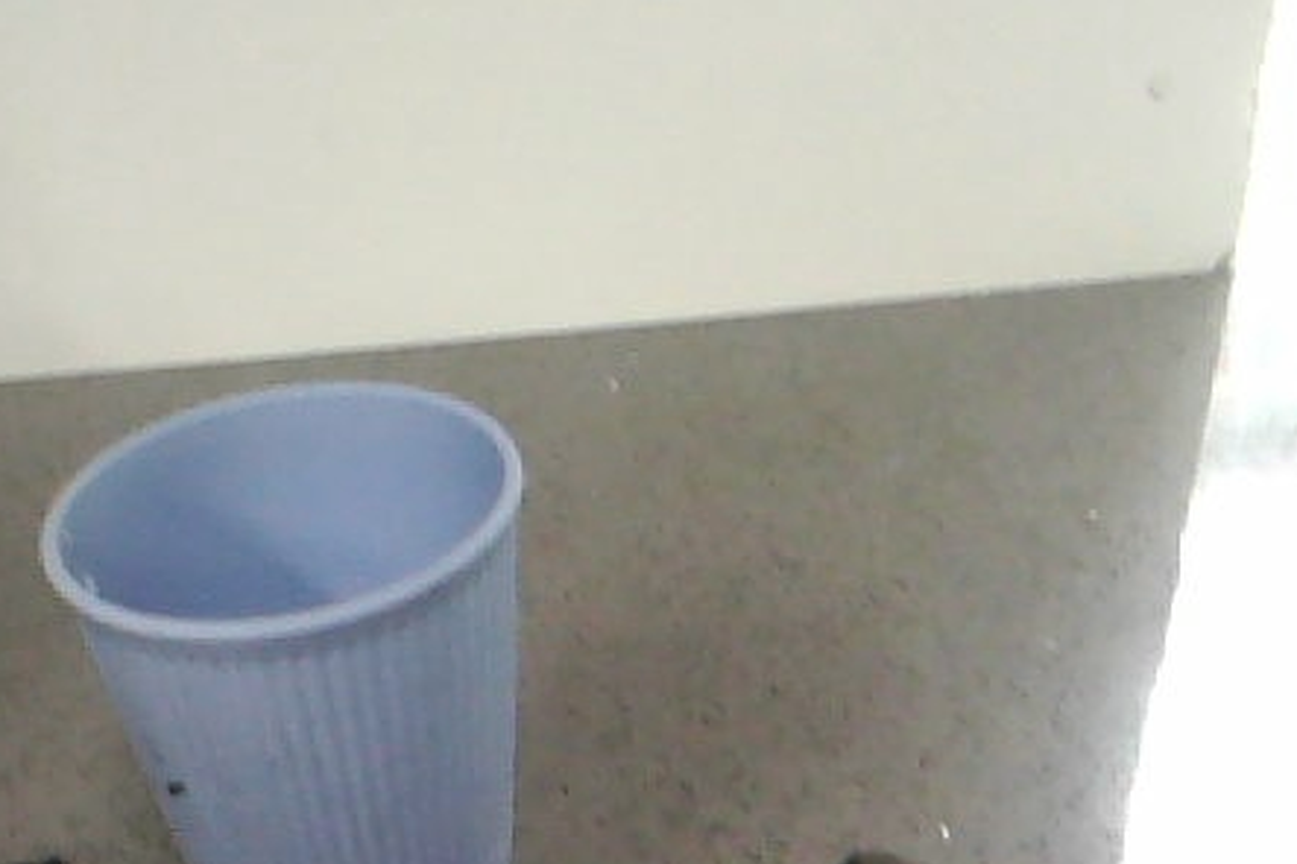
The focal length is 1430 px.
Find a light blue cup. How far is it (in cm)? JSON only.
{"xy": [285, 566], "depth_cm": 29.5}
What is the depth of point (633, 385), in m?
0.50
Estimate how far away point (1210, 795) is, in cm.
31.0
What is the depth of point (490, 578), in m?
0.23
